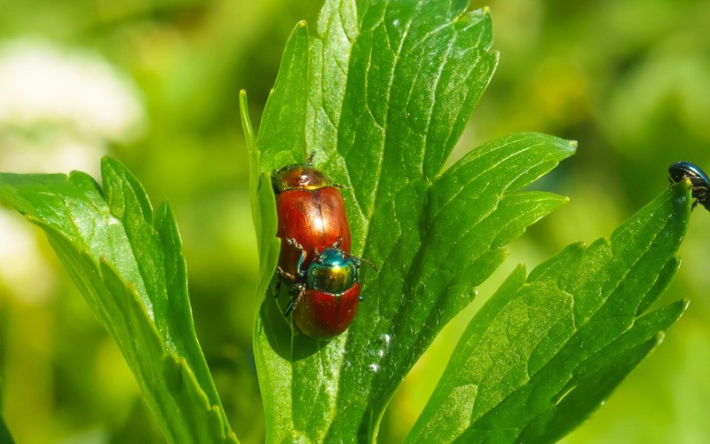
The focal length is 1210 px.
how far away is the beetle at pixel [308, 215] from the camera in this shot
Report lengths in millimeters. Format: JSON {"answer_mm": 88}
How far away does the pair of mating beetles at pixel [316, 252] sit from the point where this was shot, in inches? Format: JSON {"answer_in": 3.5}
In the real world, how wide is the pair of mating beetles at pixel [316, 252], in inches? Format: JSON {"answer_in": 0.2}
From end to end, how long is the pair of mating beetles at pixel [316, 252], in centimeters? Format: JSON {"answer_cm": 1.2}
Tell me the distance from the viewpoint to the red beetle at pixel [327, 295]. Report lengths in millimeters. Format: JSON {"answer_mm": 85}
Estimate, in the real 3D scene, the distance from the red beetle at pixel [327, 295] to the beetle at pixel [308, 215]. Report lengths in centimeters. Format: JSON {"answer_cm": 0.7}
